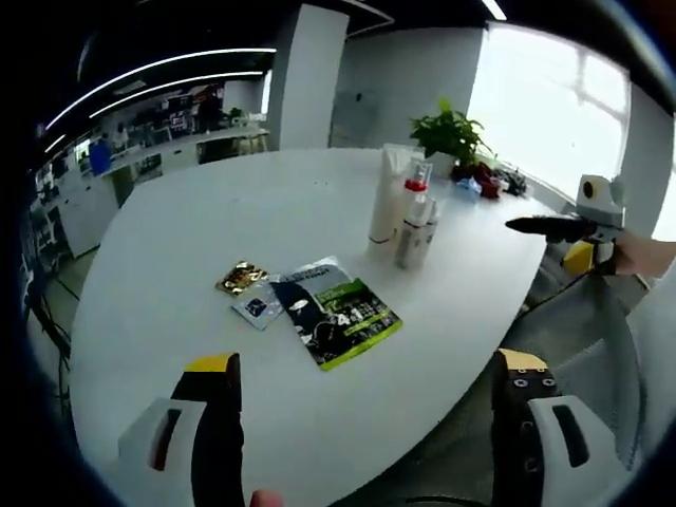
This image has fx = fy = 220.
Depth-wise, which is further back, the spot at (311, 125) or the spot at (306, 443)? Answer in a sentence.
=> That would be the spot at (311, 125).
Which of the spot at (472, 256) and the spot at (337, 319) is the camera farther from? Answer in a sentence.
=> I'd go with the spot at (472, 256).
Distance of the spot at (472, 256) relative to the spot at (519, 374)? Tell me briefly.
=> Roughly 417 mm.
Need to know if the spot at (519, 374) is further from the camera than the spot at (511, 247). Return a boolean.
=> false
